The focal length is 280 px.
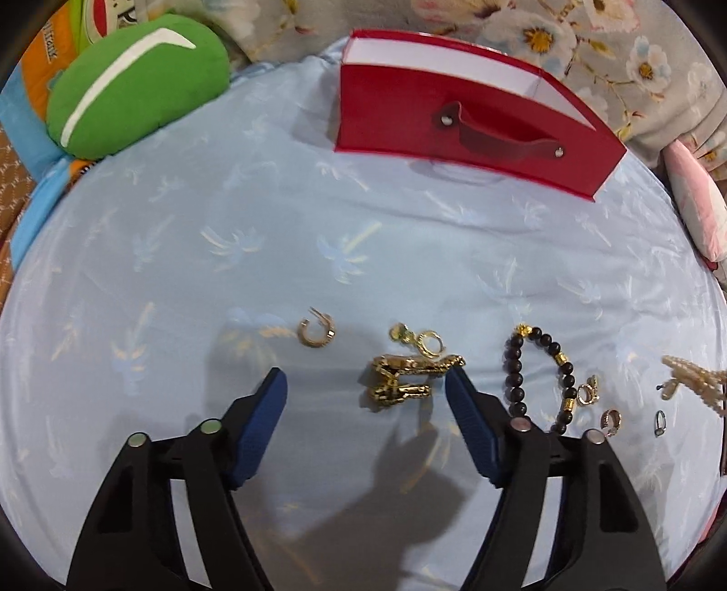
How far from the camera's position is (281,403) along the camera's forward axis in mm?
102

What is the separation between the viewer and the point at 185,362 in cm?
12.8

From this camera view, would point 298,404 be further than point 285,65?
No

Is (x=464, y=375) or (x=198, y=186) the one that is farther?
(x=198, y=186)

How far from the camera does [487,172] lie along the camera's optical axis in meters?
0.245

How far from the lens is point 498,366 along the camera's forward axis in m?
0.138

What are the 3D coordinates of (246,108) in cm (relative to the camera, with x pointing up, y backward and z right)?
(24.5, -28.5, -15.4)

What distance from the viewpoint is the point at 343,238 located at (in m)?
0.179

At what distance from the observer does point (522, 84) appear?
31.8cm

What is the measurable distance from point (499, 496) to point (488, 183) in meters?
0.250

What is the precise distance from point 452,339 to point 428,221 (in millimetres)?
91

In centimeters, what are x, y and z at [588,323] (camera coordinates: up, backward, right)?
(-2.1, -15.5, 16.4)

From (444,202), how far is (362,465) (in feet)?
0.627

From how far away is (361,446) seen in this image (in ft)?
0.376

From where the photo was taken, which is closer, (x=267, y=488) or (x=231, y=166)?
(x=267, y=488)

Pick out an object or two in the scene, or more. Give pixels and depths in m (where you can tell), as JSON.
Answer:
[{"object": "red box", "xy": [463, 113], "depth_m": 0.187}, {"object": "gold chain bracelet", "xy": [402, 379]}, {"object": "gold charm ring", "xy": [420, 340]}, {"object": "dark bead bracelet", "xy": [538, 372]}, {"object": "gold hoop earring", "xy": [316, 333]}]

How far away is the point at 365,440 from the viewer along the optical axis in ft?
0.382

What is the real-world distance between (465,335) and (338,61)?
494mm
